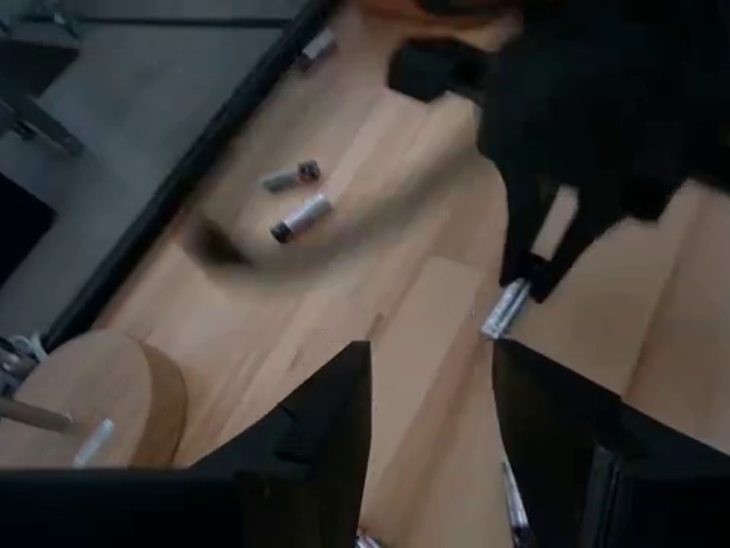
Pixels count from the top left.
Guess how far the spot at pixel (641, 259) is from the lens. That's 26.8 cm.
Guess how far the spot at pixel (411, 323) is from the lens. That's 30.4 cm.
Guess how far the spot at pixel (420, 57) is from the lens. That's 20.2 cm.
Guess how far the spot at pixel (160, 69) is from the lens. That's 253.7 cm.
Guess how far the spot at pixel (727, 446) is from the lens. That's 21.1 cm.
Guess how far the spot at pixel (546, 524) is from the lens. That's 7.7 cm.
